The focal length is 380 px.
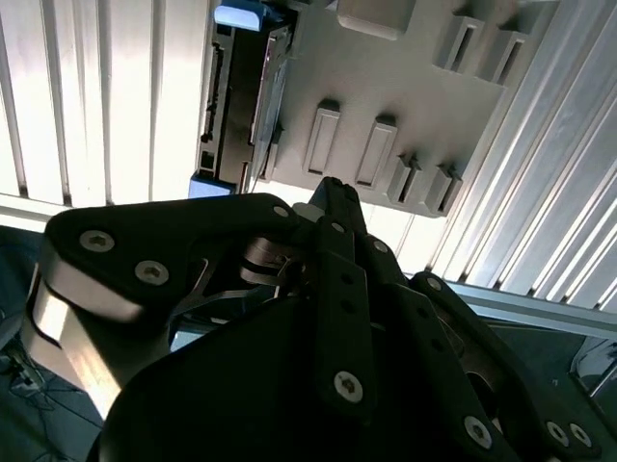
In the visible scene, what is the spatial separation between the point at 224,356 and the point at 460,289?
0.375 metres

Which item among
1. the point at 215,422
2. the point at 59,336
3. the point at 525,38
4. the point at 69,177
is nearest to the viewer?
the point at 215,422

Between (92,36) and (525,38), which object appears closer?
(525,38)

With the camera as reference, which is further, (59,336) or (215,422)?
(59,336)

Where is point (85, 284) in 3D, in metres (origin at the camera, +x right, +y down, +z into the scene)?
(-0.042, 0.010, 0.071)

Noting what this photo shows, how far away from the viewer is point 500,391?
9.5 centimetres

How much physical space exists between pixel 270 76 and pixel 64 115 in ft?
0.789

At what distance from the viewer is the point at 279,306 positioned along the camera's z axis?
8.7cm

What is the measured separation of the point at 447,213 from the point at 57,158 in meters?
0.344

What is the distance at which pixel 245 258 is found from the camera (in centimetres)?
11.2

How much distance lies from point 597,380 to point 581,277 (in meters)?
1.470

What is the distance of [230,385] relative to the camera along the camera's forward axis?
2.58 inches

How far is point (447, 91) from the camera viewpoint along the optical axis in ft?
0.968

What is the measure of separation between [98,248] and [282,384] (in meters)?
0.045

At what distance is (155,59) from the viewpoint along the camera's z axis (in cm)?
29.2

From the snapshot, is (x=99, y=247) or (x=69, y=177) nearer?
(x=99, y=247)

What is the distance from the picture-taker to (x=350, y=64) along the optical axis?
0.285 meters

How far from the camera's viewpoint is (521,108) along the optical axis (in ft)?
1.005

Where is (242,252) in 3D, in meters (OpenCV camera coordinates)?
(-0.019, 0.007, 0.110)

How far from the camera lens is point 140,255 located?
0.256 ft

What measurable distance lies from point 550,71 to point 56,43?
38.1 cm

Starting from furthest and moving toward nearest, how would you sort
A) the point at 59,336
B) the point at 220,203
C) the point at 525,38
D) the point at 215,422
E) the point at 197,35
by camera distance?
the point at 197,35
the point at 525,38
the point at 220,203
the point at 59,336
the point at 215,422

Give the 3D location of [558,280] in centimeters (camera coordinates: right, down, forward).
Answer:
(26.0, 5.4, 39.2)
